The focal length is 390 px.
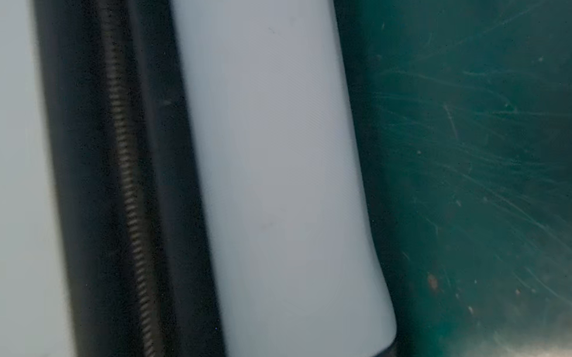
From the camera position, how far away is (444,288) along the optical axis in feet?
0.493

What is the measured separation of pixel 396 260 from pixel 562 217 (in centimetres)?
7.6

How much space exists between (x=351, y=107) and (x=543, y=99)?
9.2cm

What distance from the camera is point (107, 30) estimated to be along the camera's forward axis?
0.113 m

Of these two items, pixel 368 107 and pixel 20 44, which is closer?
pixel 20 44

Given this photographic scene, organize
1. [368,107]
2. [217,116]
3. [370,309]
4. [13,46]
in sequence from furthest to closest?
[368,107] → [370,309] → [217,116] → [13,46]

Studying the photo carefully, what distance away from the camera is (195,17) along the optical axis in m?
0.130

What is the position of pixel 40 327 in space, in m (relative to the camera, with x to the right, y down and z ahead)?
(-0.056, 0.033, 0.099)

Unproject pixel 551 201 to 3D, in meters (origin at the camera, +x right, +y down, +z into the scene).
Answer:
(0.083, 0.007, 0.112)

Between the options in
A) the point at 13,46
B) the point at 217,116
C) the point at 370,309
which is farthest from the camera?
the point at 370,309

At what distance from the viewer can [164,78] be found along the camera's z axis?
0.119m

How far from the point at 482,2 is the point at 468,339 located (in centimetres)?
11.6

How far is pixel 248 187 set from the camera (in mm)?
137

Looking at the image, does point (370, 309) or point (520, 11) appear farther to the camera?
point (370, 309)

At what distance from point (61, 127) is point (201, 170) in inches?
1.44

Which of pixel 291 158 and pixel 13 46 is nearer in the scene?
pixel 13 46

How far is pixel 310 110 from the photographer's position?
15.6 cm

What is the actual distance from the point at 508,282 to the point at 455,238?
0.024m

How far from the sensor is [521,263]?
122mm

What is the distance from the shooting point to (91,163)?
108mm

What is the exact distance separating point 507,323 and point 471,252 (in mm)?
26

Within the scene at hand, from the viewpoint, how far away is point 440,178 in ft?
0.485

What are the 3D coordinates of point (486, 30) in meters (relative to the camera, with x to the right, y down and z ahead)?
(0.069, -0.047, 0.127)
